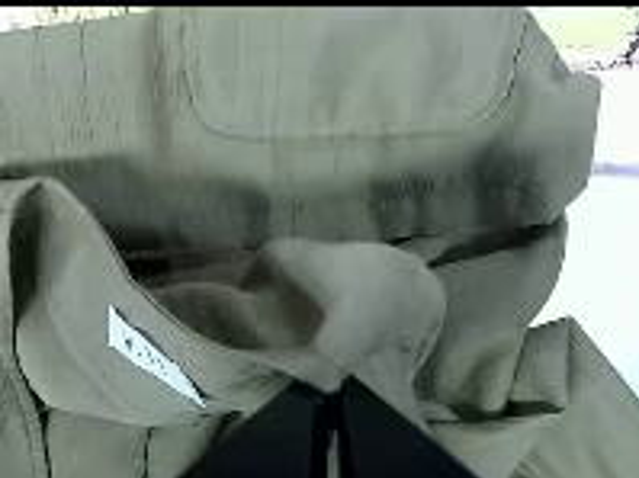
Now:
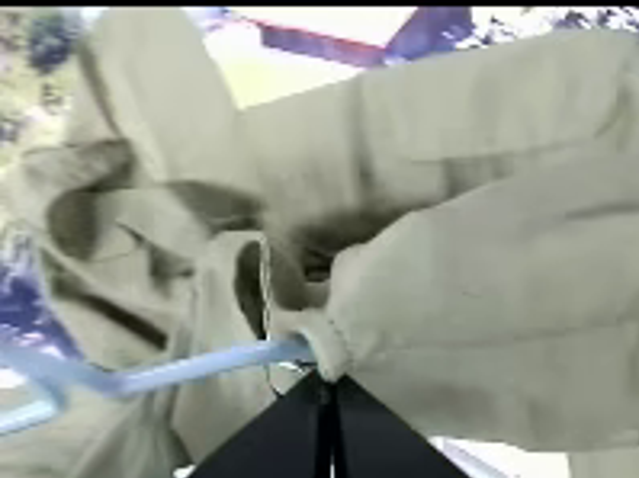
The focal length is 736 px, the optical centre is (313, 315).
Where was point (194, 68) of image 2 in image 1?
out of view
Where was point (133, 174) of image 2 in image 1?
out of view
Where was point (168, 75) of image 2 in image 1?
out of view
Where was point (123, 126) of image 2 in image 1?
out of view
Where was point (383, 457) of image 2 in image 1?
on the gripper
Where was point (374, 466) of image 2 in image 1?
on the gripper
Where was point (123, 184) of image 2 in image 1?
out of view
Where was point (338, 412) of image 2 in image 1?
on the gripper
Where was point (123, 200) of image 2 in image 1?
out of view
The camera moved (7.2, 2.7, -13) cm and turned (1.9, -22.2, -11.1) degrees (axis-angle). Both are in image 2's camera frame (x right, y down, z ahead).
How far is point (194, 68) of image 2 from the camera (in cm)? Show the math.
Same point in image 1: out of view, so can't triangulate
Estimated depth ≈ 53.1 cm
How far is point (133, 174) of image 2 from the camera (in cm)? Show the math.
Same point in image 1: out of view, so can't triangulate
Estimated depth ≈ 56.0 cm
